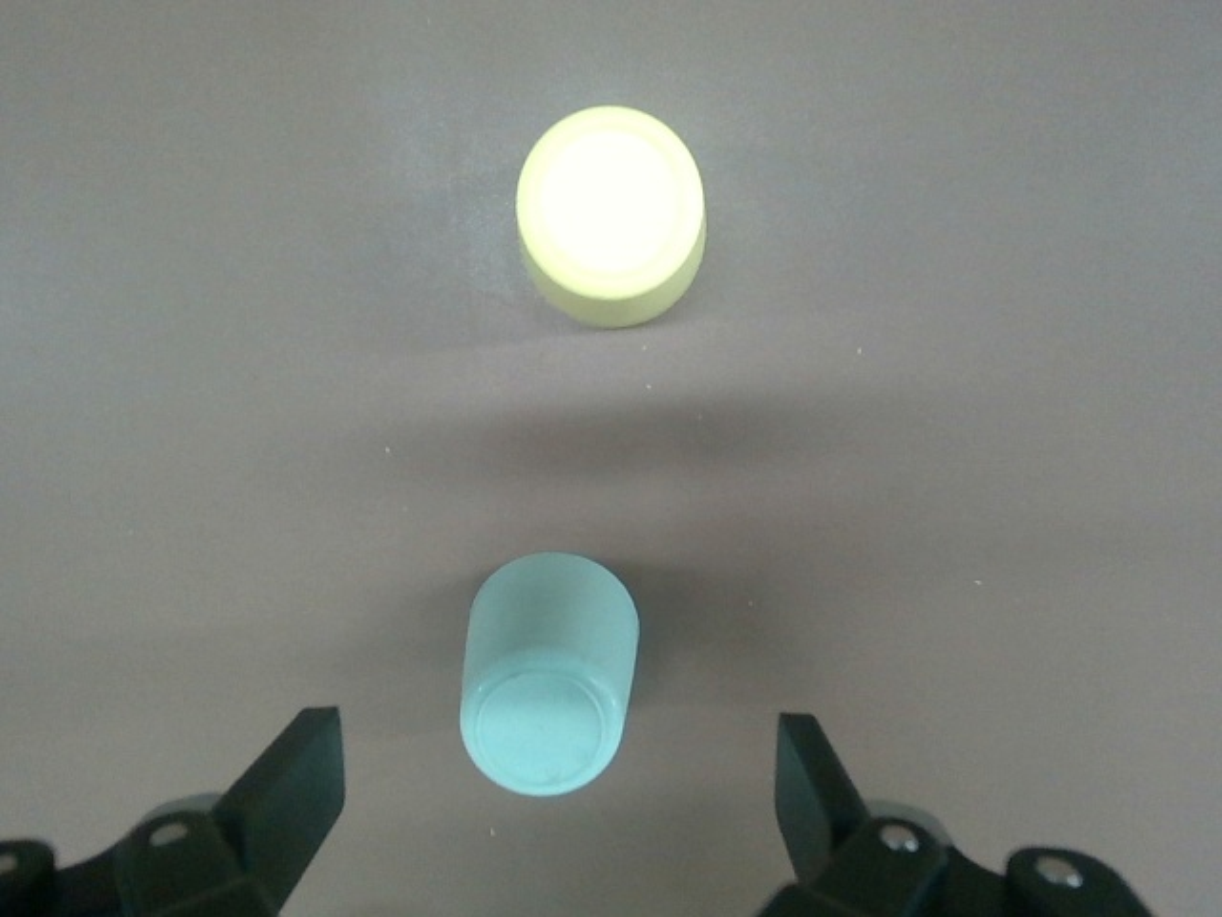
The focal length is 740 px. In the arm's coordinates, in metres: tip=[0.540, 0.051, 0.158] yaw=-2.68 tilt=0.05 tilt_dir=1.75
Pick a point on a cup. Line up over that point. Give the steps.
Cup: pixel (548, 669)
Going straight down, the gripper lands at: (592, 539)
Error right in the image ~ -0.012 m
Error up in the image ~ -0.024 m
Image right, in the arm's axes = (cos(yaw), sin(yaw)) = (cos(-2.68), sin(-2.68)) = (-0.895, -0.445)
Image up, in the arm's axes = (-sin(yaw), cos(yaw)) = (0.445, -0.895)
Move = error right * image right + error up * image up = -0.012 * (-0.895, -0.445) + (-0.024) * (0.445, -0.895) = (0.000, 0.027) m
Target = tip + move = (0.540, 0.051) + (0.000, 0.027) = (0.540, 0.078) m
Distance to move = sqrt(0.000**2 + 0.027**2) = 0.027 m
Lined up to begin with (within 0.02 m)? 0.027 >= 0.02, so no
